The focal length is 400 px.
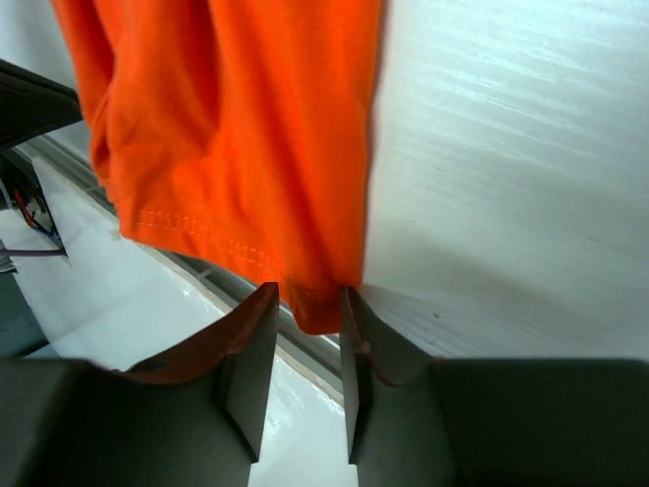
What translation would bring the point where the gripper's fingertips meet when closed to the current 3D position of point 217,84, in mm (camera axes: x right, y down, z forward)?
(-35, -79, 1)

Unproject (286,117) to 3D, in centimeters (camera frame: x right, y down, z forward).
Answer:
(-1.3, -4.3, 13.0)

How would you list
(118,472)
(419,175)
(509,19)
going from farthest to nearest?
(419,175) → (509,19) → (118,472)

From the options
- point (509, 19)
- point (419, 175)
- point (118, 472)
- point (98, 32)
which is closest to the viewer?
point (118, 472)

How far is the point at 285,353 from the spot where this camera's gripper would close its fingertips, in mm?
77

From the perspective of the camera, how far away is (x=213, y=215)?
175 mm

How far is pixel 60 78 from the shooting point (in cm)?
24.7

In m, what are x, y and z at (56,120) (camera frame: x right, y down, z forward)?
(-0.165, -0.080, 0.242)

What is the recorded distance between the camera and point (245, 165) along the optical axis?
14.9 centimetres

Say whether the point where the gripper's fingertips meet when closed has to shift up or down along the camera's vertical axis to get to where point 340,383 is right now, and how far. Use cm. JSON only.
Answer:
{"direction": "down", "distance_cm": 4.9}

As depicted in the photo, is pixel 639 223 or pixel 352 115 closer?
pixel 639 223

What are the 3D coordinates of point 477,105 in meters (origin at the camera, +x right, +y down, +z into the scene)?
(0.037, -0.035, 0.096)

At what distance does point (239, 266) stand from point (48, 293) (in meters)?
0.601

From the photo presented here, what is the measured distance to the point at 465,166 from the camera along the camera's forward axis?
0.343ft

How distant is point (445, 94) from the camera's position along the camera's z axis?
9.9 cm

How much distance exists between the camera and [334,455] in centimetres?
22.5

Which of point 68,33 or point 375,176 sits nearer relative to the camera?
point 375,176

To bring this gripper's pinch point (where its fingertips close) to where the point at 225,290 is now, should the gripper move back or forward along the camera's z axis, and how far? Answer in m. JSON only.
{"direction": "forward", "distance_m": 0.086}

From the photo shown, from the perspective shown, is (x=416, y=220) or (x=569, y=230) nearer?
(x=569, y=230)

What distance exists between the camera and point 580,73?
3.15 inches

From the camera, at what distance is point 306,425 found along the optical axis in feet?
0.763

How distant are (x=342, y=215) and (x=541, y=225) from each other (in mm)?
60

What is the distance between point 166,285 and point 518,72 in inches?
9.87

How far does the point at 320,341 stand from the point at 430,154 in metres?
0.119

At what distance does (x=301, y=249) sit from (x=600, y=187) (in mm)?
91

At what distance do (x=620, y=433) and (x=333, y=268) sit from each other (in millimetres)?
118

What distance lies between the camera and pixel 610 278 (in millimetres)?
93
